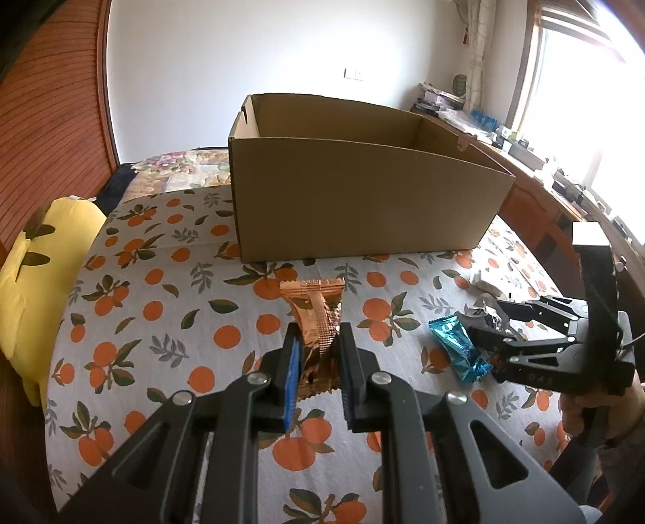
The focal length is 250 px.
1. From this vantage point, how far off is the point at 219,297? Round it. Spell it out.
Twenty centimetres
2. Tell me which of the open cardboard box at 363,206 and the copper-coloured snack packet at 317,323 is more distant from the lens.
The open cardboard box
3. Estimate how far from the lens the table at 141,306 is. Round it. Spell it out.
Eighteen centimetres
4. what is distance between the table at 141,306 and the open cardboard box at 363,206
Round it. Spell it out.
Twenty-two centimetres
5. distance camera the point at 475,333
Round it. Spell it out.
Eighteen centimetres
6. Depth to the point at 139,356, please. Round it. Spell it out.
Fifteen centimetres
7. Work out how far the point at 454,306 is from the camera's viewpoint. Round it. Spell it out.
Twenty-three centimetres
8. Distance of the copper-coloured snack packet at 317,323 relative to the point at 471,149? Round it. Spell it out.
Thirty-three centimetres
